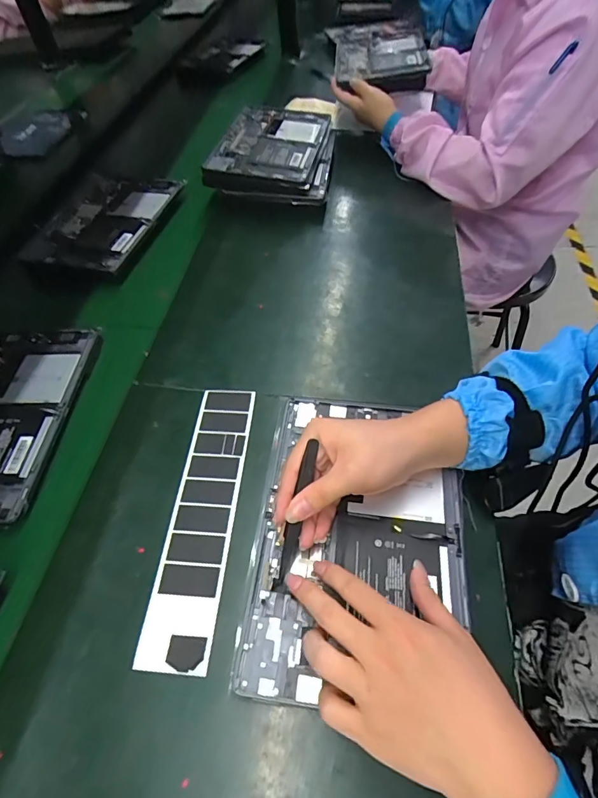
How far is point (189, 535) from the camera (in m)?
0.400
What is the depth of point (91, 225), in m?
0.652
